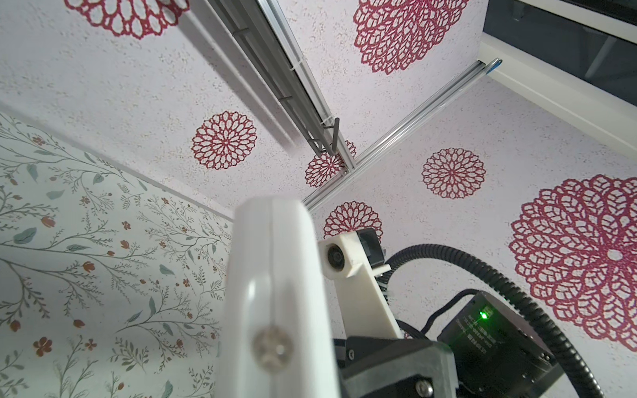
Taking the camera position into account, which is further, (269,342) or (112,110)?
(112,110)

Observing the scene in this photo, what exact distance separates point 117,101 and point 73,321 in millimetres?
367

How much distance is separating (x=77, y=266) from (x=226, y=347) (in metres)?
0.383

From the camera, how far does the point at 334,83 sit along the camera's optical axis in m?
0.700

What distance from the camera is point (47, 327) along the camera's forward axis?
0.242 metres

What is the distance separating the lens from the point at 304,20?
53.6cm

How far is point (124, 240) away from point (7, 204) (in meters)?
0.148

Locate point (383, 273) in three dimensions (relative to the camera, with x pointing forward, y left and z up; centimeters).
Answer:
(23.3, -5.2, -5.9)

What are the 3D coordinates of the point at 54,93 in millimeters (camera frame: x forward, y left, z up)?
(382, 442, 167)

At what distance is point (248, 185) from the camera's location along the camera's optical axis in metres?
0.808

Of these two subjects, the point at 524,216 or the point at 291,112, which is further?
the point at 524,216

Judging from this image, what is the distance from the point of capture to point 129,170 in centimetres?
50.7

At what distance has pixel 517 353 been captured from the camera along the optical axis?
20.2cm

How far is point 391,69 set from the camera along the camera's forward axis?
77.6 cm

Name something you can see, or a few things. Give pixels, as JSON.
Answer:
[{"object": "remote control", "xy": [273, 286]}]

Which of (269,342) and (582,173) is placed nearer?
(269,342)

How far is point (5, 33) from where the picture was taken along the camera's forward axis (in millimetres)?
306

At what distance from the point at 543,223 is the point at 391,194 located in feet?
1.278
